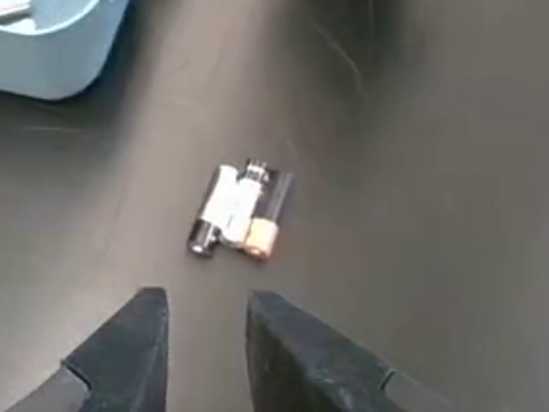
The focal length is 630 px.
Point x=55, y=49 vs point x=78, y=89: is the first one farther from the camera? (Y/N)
N.
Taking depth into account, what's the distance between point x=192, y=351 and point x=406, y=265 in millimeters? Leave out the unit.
124
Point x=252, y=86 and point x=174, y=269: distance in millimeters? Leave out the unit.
127
